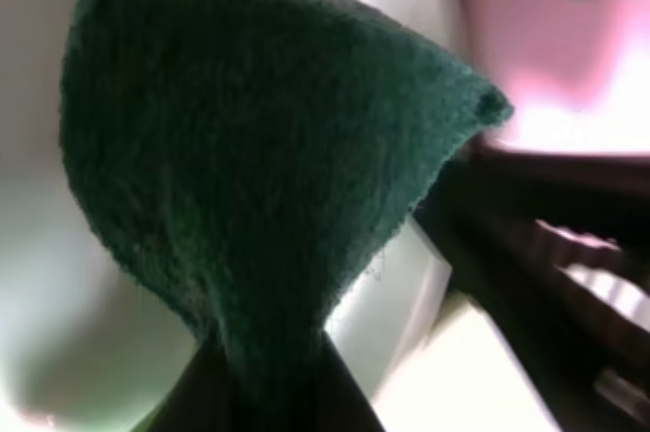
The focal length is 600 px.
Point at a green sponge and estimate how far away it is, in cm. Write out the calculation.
Pixel: (268, 115)
Edge pixels: (61, 91), (362, 268)
Size in the image = √((362 - 61)² + (268 - 91)²) = 349 px
Actual size ≈ 5.0 cm
Distance = focal length × actual size / size in the image = 600 × 5.0 / 349 = 8.6 cm
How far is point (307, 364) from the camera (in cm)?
7.8
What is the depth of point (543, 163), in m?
0.118
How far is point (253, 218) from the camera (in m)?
0.080
